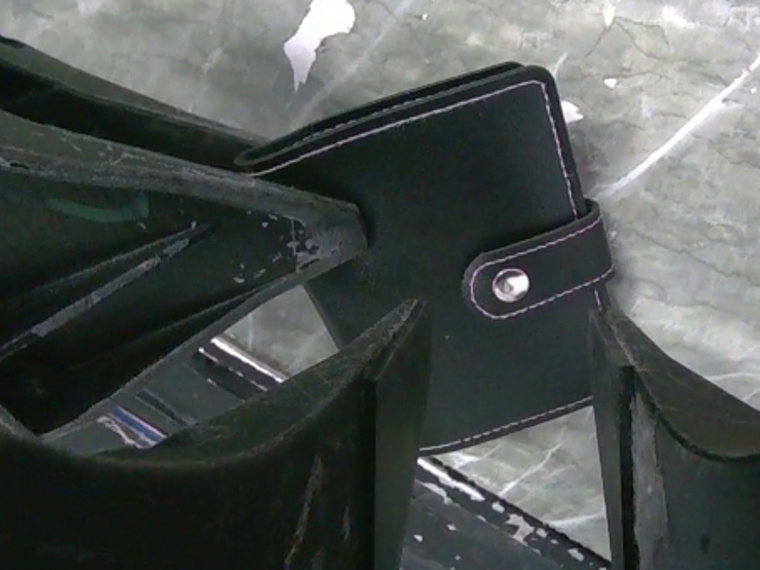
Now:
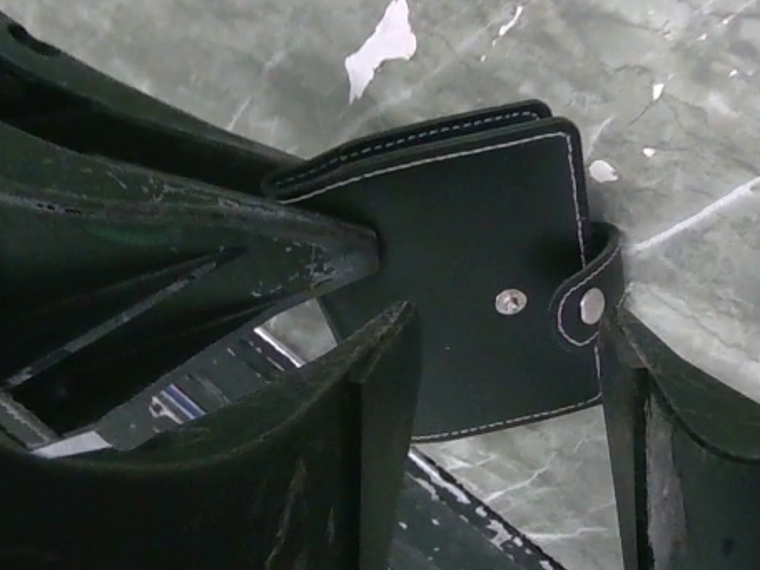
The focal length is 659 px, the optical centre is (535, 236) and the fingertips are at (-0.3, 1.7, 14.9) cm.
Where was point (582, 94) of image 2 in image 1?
[532, 34]
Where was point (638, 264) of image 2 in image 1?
[619, 205]
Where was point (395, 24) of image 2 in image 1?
out of view
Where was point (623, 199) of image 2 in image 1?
[592, 138]
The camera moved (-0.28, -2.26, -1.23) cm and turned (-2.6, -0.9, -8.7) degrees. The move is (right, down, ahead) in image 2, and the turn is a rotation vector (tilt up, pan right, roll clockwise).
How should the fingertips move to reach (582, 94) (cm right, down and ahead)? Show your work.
Match in image 1: (532, 34)
Lens distortion: small
Without the rotation = (532, 34) rotated by (2.6, 0.9, 8.7) degrees = (576, 4)
Parallax in y = 4 - 94 = -90 px
Pixels from centre = 4 - 236 = -232 px
Depth = (focal length * move down - pixels from centre * move ahead) / parallax = (659 * (-2.26) - (-232) * (-1.23)) / (-90) = (-1489.34 - 285.36) / (-90) = -1774.7 / (-90) = 19.7 cm
Right of the camera = (x - centre x) * depth / focal length = (582 - 535) * 19.7 / 659 = 1.4 cm
Down from the camera = (y - centre y) * depth / focal length = (94 - 236) * 19.7 / 659 = -4.2 cm
Offset = (right, down, depth) - fingertips = (1.4, -4.2, 19.7) - (-0.3, 1.7, 14.9) = (1.7, -5.9, 4.8) cm
Would closing now pinch that exact spot? no
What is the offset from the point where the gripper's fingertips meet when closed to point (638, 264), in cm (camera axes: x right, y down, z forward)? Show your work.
Match in image 1: (619, 205)
Lens distortion: small
Without the rotation = (619, 205) rotated by (2.6, 0.9, 8.7) degrees = (636, 189)
Parallax in y = 189 - 264 = -75 px
Pixels from centre = 189 - 236 = -47 px
Depth = (focal length * move down - pixels from centre * move ahead) / parallax = (659 * (-2.26) - (-47) * (-1.23)) / (-75) = (-1489.34 - 57.81) / (-75) = -1547.15 / (-75) = 20.6 cm
Right of the camera = (x - centre x) * depth / focal length = (638 - 535) * 20.6 / 659 = 3.2 cm
Down from the camera = (y - centre y) * depth / focal length = (264 - 236) * 20.6 / 659 = 0.9 cm
Offset = (right, down, depth) - fingertips = (3.2, 0.9, 20.6) - (-0.3, 1.7, 14.9) = (3.5, -0.8, 5.7) cm
Would closing now pinch that exact spot? no
